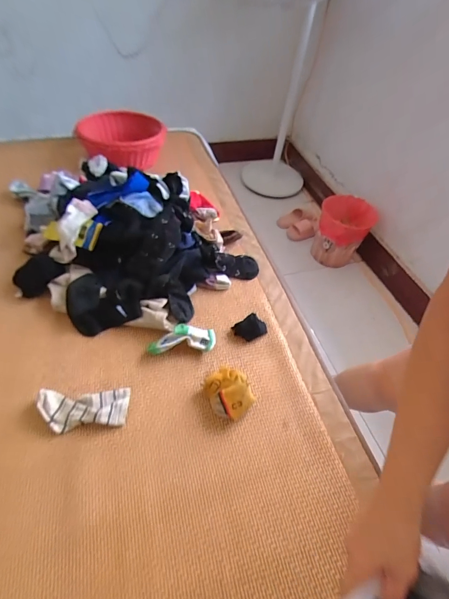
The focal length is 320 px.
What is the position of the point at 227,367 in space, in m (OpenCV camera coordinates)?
(0.006, 0.135, 0.635)

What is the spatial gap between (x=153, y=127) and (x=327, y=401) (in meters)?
1.083

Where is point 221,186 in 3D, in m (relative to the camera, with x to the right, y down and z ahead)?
(-0.010, -0.362, 1.030)

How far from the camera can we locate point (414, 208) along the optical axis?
3.963 ft

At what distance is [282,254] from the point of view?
1778 millimetres

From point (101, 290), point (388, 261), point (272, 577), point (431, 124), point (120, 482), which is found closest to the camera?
point (272, 577)

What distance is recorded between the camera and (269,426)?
1.861ft

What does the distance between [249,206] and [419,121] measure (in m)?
0.932

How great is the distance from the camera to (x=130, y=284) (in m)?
0.670

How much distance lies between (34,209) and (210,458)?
0.689 meters

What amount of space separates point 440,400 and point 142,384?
18.42 inches

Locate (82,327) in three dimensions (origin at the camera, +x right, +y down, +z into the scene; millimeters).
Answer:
(-291, 56, 656)

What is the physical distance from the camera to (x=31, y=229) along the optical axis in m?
0.777

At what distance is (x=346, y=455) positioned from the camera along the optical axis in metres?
0.538

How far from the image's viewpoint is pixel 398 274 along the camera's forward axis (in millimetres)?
1365

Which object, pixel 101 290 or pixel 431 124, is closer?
pixel 101 290

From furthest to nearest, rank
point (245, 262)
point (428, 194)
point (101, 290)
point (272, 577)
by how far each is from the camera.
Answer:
point (428, 194), point (245, 262), point (101, 290), point (272, 577)

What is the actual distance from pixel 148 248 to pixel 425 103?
1585 millimetres

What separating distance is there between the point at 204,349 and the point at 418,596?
0.444m

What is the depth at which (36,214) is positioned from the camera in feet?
2.528

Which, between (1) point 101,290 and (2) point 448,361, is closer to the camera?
(2) point 448,361

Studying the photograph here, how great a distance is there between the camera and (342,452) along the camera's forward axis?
1.776 ft

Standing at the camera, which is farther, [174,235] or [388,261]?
[388,261]
